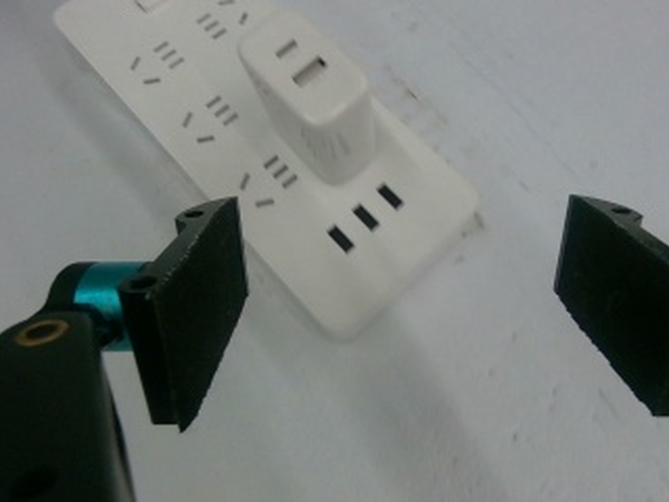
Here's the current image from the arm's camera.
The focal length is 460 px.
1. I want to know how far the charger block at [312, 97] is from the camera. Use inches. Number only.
6.1
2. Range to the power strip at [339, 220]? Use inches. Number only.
7.4
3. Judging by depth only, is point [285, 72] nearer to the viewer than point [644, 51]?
yes
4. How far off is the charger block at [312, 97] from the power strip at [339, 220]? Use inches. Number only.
2.1
